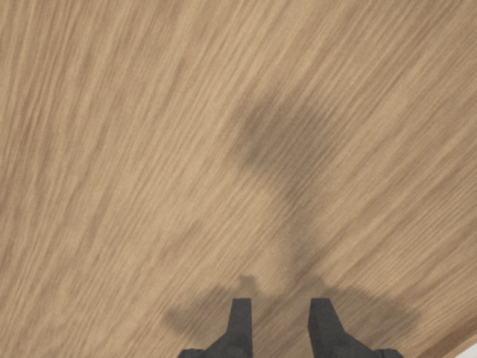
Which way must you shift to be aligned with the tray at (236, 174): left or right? Left.
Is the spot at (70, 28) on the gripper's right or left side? Left.
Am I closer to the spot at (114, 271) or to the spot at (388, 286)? The spot at (388, 286).
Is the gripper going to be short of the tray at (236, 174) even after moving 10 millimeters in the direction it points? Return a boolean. True
